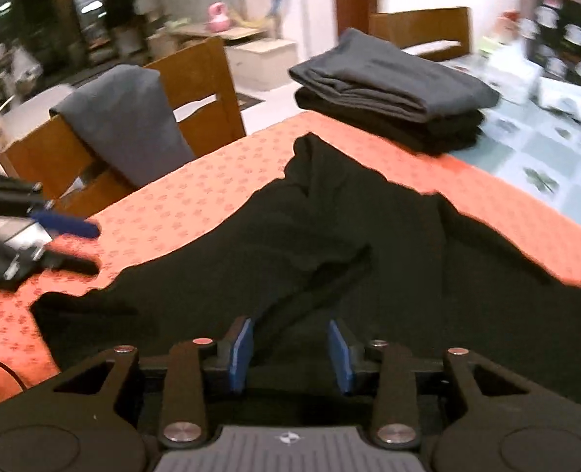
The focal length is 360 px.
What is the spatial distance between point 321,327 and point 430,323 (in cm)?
8.4

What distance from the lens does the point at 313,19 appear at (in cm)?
251.7

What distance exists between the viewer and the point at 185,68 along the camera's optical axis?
0.560 meters

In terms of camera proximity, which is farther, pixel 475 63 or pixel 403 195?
pixel 475 63

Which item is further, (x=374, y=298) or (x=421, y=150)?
(x=421, y=150)

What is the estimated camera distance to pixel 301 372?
0.241 m

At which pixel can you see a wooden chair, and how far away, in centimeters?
[184, 92], 58.0 centimeters

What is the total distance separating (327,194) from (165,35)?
4.155 meters

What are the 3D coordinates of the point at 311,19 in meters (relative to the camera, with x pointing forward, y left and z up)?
(2.516, -0.159, 1.698)

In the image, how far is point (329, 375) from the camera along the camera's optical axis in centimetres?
23.6

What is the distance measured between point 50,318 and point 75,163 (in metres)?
0.270

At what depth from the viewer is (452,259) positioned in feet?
0.987

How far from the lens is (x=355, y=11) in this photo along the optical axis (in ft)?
9.837

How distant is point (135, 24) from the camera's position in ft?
12.660

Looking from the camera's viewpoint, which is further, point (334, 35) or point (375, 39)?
point (334, 35)

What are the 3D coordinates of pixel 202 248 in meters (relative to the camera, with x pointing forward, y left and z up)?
(0.341, 0.084, -0.012)

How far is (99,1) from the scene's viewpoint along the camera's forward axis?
3594 millimetres

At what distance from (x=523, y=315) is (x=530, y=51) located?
72.2cm
